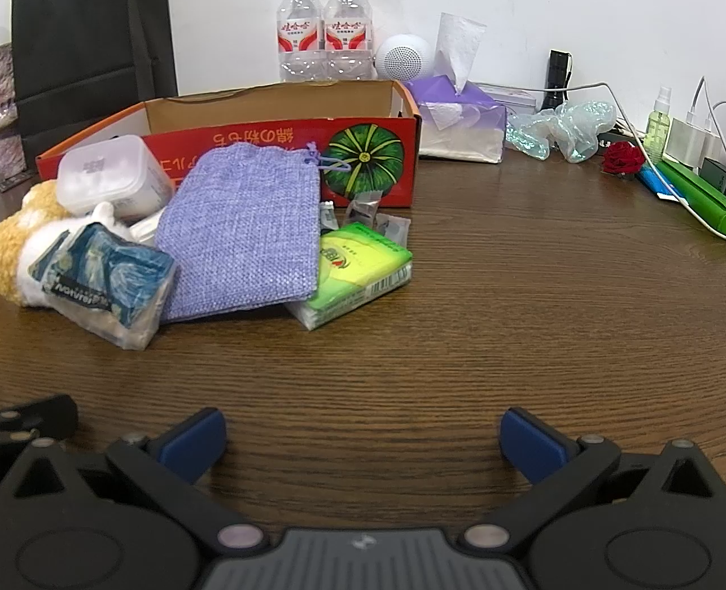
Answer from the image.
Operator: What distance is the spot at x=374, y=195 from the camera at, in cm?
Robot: roughly 29.4cm
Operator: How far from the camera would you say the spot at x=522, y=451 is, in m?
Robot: roughly 0.111m
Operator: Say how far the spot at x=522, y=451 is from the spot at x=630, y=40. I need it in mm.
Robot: roughly 670mm
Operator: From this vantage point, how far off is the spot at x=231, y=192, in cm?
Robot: roughly 22.9cm
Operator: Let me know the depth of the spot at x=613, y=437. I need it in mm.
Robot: roughly 142mm
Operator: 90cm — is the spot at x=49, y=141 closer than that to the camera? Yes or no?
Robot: yes
